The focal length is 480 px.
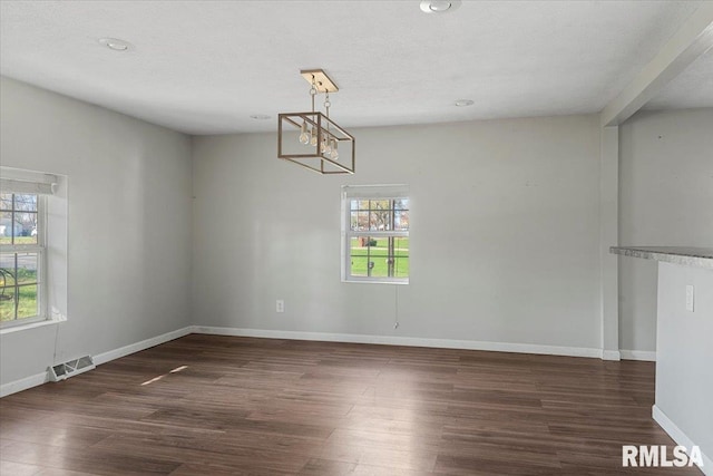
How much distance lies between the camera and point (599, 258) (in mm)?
4859

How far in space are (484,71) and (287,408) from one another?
2.83 m

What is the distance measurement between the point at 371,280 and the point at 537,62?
3.00 m

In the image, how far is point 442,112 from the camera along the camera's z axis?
15.6 ft

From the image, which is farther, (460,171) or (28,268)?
(460,171)

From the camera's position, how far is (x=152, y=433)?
303 centimetres

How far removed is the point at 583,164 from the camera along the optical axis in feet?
16.1

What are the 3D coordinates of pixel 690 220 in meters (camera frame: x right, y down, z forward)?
(3.22, -0.17, 4.67)

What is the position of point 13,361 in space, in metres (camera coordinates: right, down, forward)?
(-2.67, 0.96, 3.78)

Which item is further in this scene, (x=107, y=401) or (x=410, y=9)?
(x=107, y=401)

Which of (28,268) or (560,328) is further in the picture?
(560,328)

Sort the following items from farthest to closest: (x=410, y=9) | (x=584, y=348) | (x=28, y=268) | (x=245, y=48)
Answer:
(x=584, y=348) > (x=28, y=268) > (x=245, y=48) > (x=410, y=9)

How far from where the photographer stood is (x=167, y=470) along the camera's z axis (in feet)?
8.38

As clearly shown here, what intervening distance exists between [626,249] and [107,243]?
176 inches

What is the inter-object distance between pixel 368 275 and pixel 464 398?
2.22 m

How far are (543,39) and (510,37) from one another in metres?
0.21

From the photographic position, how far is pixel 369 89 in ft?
13.1

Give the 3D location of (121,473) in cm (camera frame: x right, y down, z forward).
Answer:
(-122, 123, 253)

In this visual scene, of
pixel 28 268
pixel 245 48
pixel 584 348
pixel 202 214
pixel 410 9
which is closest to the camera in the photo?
pixel 410 9

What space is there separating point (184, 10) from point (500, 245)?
3742mm

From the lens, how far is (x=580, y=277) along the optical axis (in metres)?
4.92

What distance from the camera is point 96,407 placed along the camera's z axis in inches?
136

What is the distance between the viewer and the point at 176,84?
3.87m
